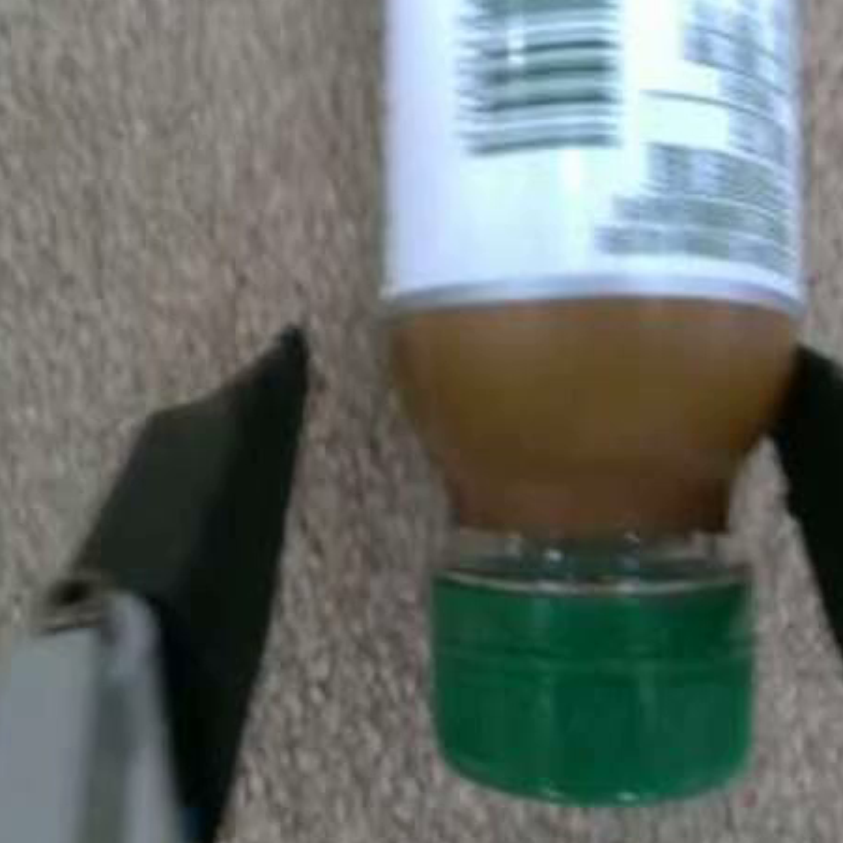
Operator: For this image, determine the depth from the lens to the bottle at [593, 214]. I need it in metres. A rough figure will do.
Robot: It's roughly 0.10 metres from the lens.
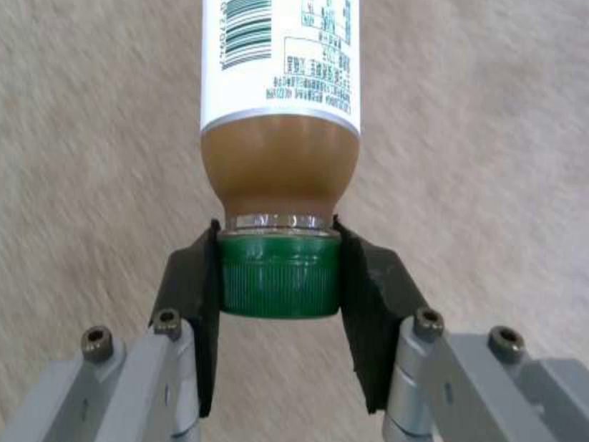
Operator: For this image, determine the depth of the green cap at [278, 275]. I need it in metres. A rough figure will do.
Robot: It's roughly 0.11 metres from the lens.
